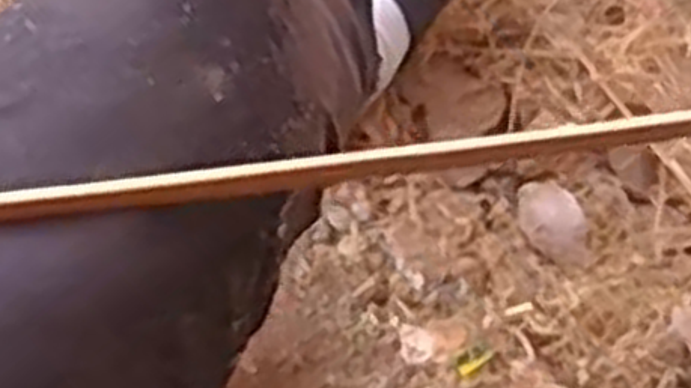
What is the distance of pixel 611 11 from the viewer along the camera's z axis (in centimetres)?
93.0

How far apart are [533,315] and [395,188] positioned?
0.134 m

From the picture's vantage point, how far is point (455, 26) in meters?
0.885

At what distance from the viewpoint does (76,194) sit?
0.399m

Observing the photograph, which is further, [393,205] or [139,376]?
[393,205]

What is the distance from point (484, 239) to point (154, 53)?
47.8 centimetres

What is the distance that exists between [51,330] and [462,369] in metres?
0.469

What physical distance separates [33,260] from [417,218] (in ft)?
1.597

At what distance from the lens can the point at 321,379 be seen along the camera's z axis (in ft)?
2.757

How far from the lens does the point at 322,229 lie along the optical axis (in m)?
0.870

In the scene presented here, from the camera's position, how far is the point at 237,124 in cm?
42.0

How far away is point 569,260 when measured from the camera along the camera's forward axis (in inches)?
33.26

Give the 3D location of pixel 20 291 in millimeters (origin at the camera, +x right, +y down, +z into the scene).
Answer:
(-106, 32, 397)

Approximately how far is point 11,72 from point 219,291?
10.4 centimetres

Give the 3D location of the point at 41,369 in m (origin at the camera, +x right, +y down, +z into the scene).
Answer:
(-0.099, 0.057, 0.397)

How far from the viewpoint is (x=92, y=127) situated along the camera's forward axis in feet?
1.318

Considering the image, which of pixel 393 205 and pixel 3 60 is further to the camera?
pixel 393 205

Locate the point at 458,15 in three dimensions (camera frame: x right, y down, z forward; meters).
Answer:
(0.083, -0.131, 0.887)

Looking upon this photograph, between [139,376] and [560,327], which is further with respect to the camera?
[560,327]

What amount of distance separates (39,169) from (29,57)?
40mm

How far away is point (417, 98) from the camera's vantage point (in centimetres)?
89.4
